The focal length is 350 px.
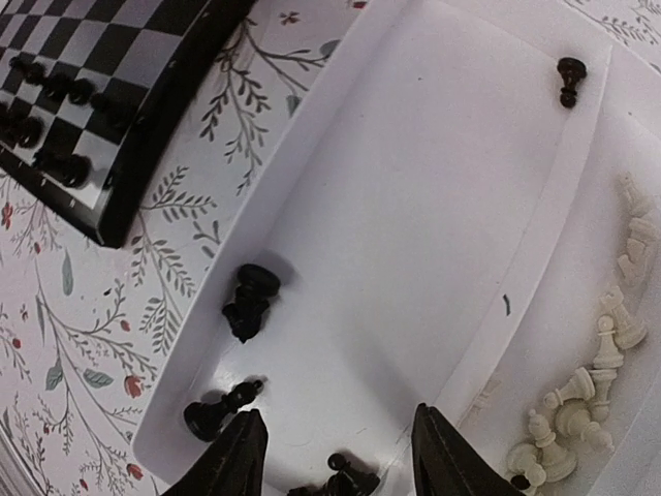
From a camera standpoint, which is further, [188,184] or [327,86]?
[188,184]

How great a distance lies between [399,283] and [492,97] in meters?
0.096

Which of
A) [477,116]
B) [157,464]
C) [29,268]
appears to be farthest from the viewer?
[29,268]

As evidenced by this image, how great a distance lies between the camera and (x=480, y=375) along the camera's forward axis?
11.2 centimetres

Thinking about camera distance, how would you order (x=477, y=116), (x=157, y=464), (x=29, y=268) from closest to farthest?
(x=157, y=464) < (x=477, y=116) < (x=29, y=268)

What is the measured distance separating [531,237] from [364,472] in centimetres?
12.6

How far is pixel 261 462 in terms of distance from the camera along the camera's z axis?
8.7 centimetres

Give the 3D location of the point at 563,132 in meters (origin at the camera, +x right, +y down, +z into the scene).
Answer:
(0.110, -0.054, 0.137)

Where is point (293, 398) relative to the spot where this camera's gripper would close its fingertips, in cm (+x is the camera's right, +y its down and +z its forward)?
(-1.8, 1.4, 4.9)

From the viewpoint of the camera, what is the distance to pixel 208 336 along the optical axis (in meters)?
0.141

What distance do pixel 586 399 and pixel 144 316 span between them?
0.211 m

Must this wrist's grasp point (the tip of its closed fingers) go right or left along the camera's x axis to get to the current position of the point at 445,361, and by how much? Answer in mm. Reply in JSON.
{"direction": "right", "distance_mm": 46}

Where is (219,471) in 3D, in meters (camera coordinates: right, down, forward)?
(-0.024, 0.048, 0.061)

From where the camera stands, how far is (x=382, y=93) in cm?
14.7

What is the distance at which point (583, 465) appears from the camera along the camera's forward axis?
0.351 feet

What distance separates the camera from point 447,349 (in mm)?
137

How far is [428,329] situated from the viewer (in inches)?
5.47

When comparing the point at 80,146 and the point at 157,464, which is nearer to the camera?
the point at 157,464

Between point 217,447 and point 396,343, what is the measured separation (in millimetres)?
88

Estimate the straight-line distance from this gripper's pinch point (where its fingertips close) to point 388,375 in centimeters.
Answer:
5.1

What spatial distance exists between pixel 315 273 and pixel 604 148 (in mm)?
155

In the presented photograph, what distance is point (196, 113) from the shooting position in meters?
0.157

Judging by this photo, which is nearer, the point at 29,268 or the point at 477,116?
the point at 477,116

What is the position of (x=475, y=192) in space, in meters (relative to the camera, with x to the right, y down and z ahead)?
(0.061, -0.022, 0.140)

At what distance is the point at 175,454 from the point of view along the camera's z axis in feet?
0.422

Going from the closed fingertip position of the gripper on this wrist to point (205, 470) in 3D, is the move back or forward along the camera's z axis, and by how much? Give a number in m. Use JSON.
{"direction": "back", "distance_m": 0.032}

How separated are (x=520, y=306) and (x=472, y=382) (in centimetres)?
3.3
